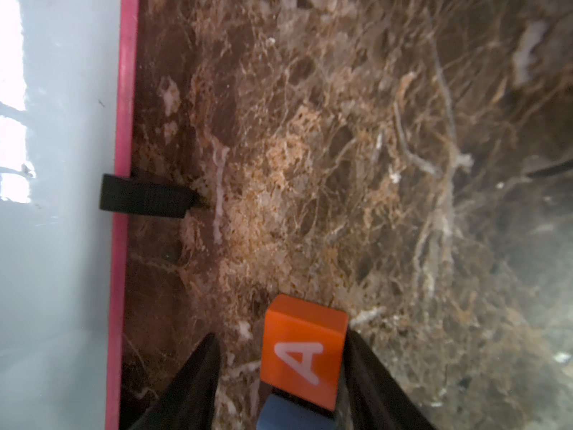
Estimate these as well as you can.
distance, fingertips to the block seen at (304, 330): 1.5 cm.
